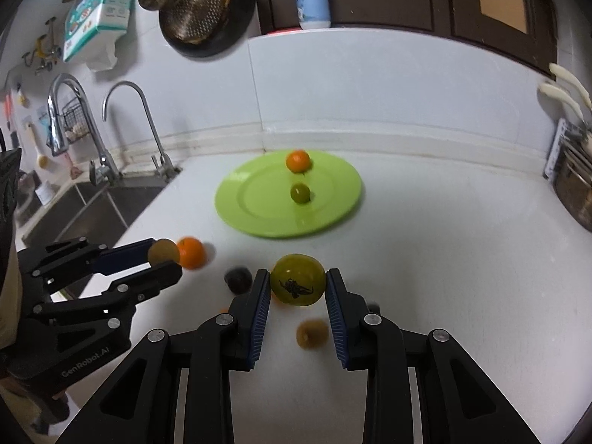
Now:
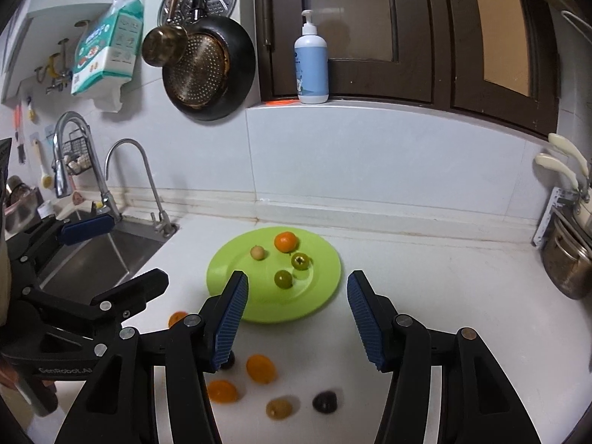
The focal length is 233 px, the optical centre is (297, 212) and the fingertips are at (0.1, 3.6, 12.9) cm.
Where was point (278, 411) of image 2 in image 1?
[311, 334]
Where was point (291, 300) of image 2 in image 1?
[309, 213]
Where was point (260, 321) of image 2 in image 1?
[278, 235]
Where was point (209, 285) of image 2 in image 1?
[219, 211]
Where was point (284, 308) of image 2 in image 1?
[302, 221]
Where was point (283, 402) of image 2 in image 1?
[318, 321]
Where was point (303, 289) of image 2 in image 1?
[321, 203]
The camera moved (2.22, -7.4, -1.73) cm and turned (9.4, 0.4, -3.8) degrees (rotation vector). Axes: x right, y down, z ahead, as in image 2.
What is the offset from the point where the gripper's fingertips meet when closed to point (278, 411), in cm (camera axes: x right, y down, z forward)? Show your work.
In image 1: (311, 334)
Lens distortion: too large to triangulate
Estimated depth ≈ 16.9 cm
Right of the camera ≈ -1.9 cm
Down from the camera ≈ 19.9 cm
From the fingertips = (right, down, depth) - fingertips = (-1.9, 19.9, 16.9) - (0.1, 3.6, 12.9) = (-2.0, 16.3, 4.0) cm
Would closing now pinch that exact spot? no
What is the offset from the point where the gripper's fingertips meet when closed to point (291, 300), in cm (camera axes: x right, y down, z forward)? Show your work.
In image 1: (309, 213)
Lens distortion: too large to triangulate
Estimated depth ≈ 32.0 cm
Right of the camera ≈ -0.9 cm
Down from the camera ≈ 12.7 cm
From the fingertips = (right, down, depth) - fingertips = (-0.9, 12.7, 32.0) - (0.1, 3.6, 12.9) = (-1.0, 9.1, 19.1) cm
Would closing now pinch that exact spot? no
